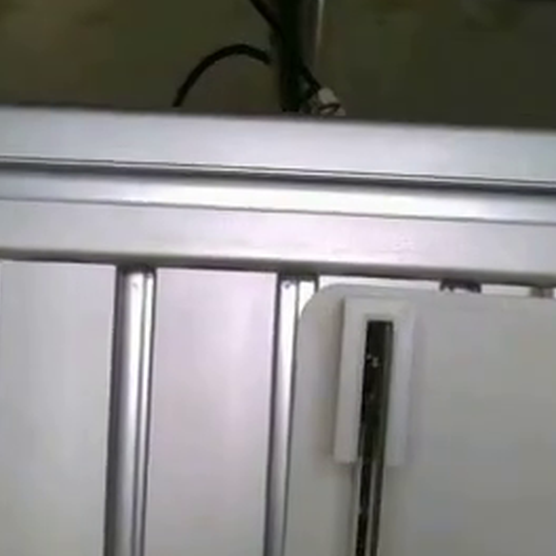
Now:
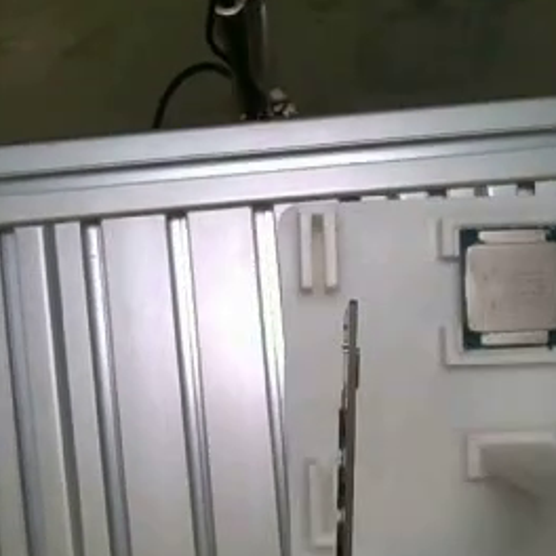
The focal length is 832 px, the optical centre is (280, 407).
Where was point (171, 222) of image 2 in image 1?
[128, 278]
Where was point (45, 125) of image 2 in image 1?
[51, 97]
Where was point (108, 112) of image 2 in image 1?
[126, 92]
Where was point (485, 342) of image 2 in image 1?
out of view
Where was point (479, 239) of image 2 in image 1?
out of view
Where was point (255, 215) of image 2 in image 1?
[277, 290]
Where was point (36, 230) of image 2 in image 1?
out of view
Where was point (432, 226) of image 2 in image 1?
out of view
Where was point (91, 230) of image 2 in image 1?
out of view
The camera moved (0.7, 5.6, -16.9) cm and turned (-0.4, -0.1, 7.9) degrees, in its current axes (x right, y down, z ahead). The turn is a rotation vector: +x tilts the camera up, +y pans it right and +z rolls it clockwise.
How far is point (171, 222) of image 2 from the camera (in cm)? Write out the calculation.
In image 1: (128, 278)
Lens distortion: small
With the camera's turn undone = (128, 278) rotated by (0.4, 0.1, -7.9) degrees = (113, 294)
Shift in y = 294 − 222 = 72 px
Pixels from centre = 294 − 407 = -113 px
Depth = (focal length × move down − pixels from centre × move ahead) ÷ shift = (832 × 5.6 − (-113) × (-16.9)) ÷ 72 = (4659.2 − 1909.7) ÷ 72 = 2749.5 ÷ 72 = 38.2 cm
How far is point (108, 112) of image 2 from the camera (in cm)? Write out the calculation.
In image 1: (126, 92)
Lens distortion: small
With the camera's turn undone = (126, 92) rotated by (0.4, 0.1, -7.9) degrees = (85, 110)
Shift in x = 85 − 108 = -23 px
Pixels from centre = 85 − 280 = -195 px
Depth = (focal length × move right − pixels from centre × move ahead) ÷ shift = (832 × 0.7 − (-195) × (-16.9)) ÷ (-23) = (582.4 − 3295.5) ÷ (-23) = -2713.1 ÷ (-23) = 118.0 cm
